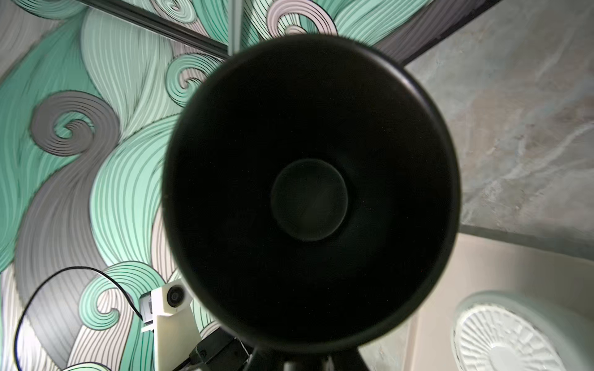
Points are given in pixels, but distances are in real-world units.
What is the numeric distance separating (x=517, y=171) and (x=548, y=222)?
0.061 meters

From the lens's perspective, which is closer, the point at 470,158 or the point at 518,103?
the point at 518,103

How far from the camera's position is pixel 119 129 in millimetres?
546

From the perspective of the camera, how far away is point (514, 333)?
0.512 ft

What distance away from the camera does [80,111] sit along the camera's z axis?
520mm

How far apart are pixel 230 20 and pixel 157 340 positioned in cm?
57.0

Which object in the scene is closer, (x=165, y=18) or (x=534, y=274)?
(x=534, y=274)

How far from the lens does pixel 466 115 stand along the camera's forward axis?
0.321 metres

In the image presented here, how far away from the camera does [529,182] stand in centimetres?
23.5

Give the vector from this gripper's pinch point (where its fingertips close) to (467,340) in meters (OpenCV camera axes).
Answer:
(0.142, 0.079, 0.088)

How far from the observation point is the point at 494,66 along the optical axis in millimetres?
297

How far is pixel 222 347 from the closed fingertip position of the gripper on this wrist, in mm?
206

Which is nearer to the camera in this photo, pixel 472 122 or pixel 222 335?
pixel 222 335

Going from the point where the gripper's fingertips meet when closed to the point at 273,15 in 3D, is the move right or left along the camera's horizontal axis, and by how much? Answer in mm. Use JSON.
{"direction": "left", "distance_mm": 73}

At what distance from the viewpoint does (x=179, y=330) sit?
228mm

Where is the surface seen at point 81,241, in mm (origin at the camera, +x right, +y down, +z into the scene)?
(-559, 139, 520)

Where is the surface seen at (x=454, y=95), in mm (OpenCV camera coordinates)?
(247, -136, 347)

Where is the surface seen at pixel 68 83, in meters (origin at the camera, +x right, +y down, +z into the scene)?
(-0.581, -0.228, 0.512)

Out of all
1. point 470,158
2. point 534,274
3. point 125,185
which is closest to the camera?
point 534,274

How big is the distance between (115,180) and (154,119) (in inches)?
7.04

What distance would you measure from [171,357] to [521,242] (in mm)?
392

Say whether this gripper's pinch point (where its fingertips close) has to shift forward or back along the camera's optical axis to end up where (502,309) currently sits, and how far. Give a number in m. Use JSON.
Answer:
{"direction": "forward", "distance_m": 0.070}

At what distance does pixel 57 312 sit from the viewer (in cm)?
50.5

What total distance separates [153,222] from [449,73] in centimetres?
75.1

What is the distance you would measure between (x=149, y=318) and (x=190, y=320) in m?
0.041

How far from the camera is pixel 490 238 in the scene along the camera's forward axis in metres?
0.258

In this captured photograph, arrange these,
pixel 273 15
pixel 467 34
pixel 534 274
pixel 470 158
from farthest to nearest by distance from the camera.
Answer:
pixel 273 15 → pixel 467 34 → pixel 470 158 → pixel 534 274
